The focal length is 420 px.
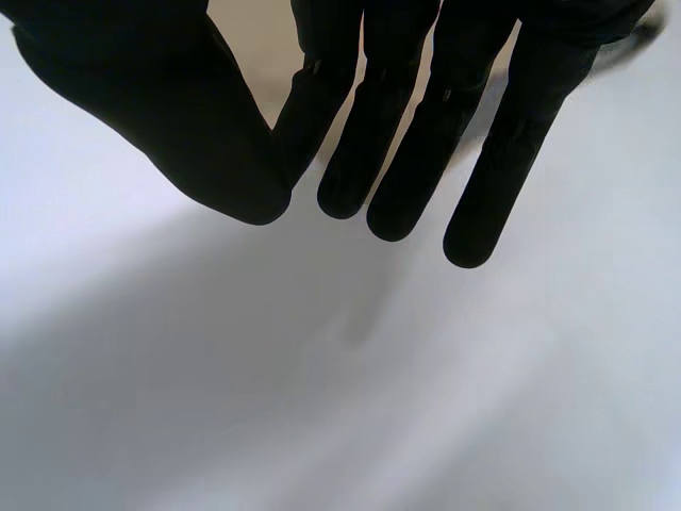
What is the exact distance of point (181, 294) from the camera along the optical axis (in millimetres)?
205

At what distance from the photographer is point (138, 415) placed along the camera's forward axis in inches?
7.51

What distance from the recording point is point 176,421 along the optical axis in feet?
0.64

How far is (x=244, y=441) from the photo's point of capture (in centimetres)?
19.9

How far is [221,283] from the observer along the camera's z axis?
0.21 m

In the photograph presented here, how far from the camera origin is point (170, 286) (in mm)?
205

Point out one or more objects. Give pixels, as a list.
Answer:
- shorts (265, 43)
- table (320, 373)
